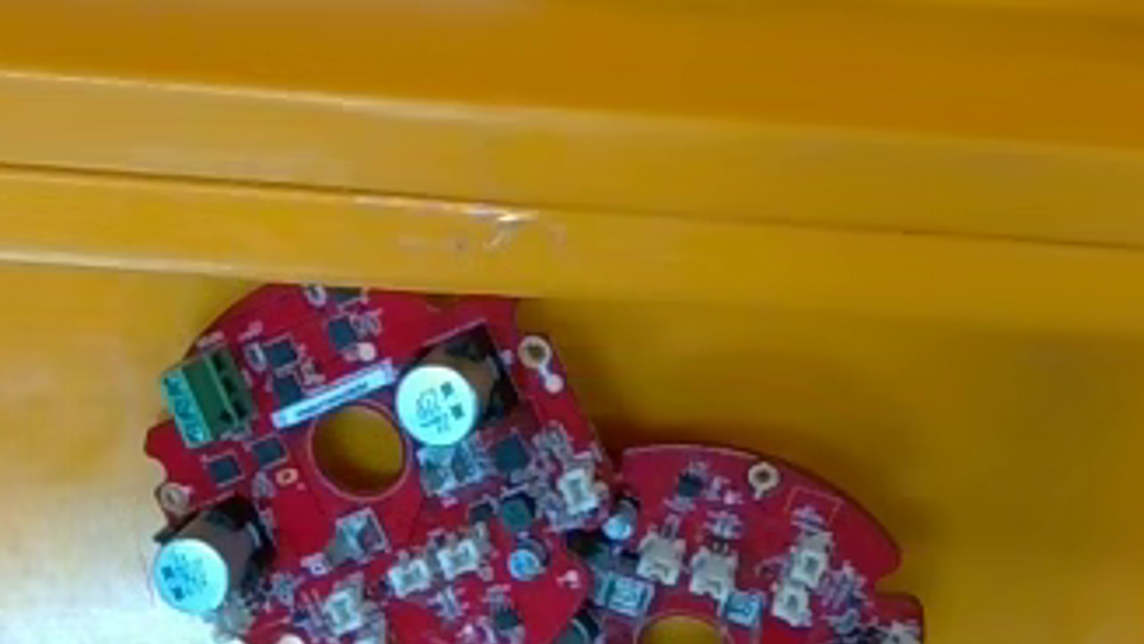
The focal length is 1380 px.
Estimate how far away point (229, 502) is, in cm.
27.4
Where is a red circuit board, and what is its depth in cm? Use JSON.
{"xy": [474, 561], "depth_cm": 26.7}
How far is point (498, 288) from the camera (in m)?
0.204
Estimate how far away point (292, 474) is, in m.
0.273
